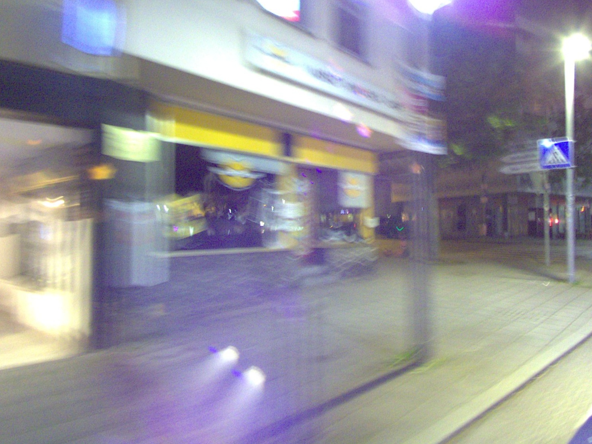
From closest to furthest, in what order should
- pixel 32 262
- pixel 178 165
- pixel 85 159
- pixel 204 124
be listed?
pixel 85 159 → pixel 32 262 → pixel 204 124 → pixel 178 165

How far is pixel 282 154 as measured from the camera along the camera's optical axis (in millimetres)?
7985

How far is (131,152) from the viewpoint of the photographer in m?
5.83

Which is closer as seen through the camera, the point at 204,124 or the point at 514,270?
the point at 204,124

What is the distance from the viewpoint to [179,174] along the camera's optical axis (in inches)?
635

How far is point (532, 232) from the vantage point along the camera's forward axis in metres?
29.0

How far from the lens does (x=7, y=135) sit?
490 cm

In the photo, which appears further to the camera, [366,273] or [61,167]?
[366,273]

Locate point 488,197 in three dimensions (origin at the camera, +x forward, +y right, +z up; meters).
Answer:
(25.28, 12.20, 1.49)

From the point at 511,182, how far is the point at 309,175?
2046cm

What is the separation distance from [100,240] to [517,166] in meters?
12.9

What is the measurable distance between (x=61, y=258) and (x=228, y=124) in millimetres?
3490

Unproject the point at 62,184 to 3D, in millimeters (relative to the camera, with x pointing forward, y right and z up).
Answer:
(4945, -2965, 459)

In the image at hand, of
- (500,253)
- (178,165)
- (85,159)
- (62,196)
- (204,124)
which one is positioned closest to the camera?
(85,159)

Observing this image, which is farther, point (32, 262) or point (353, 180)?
point (353, 180)

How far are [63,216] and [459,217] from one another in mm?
32354

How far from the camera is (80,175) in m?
4.48

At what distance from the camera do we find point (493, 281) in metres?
8.94

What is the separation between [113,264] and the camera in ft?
14.8

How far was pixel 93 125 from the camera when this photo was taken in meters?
4.56

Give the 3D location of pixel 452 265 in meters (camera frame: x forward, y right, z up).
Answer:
(11.65, 4.56, -1.24)

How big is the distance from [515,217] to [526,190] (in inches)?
115

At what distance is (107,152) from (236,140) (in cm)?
235
